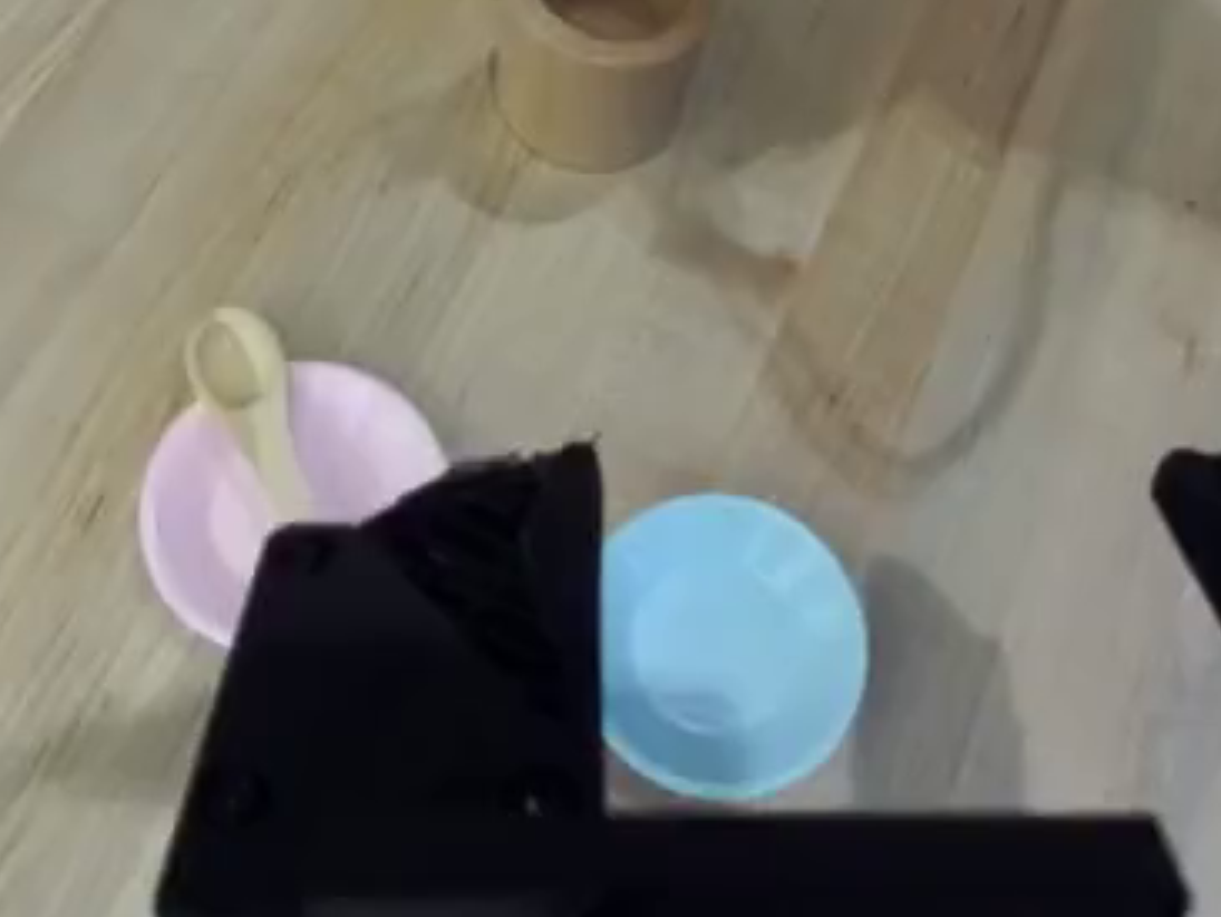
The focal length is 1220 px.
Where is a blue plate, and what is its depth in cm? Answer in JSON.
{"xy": [730, 607], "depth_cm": 32.9}
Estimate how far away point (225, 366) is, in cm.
32.2
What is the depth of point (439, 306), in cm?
35.3
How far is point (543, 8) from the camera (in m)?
0.324
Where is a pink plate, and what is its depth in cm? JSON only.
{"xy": [366, 443], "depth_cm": 32.9}
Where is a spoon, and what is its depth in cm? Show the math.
Position in the image: (232, 346)
Endpoints: (221, 308), (268, 496)
Apparent size = √((268 − 221)² + (496 − 308)²) = 194 px
Actual size ≈ 5.2 cm
Distance from the camera = focal length × actual size ÷ apparent size = 1220 × 5.2 ÷ 194 = 32.7 cm
